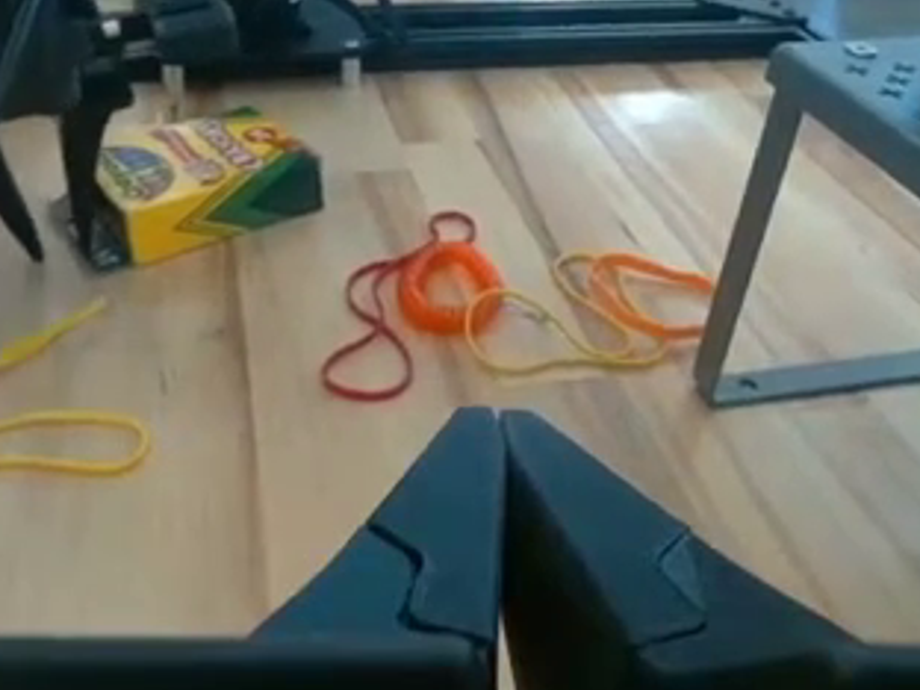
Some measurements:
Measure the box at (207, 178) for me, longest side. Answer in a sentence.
My estimate is 4.0 in.
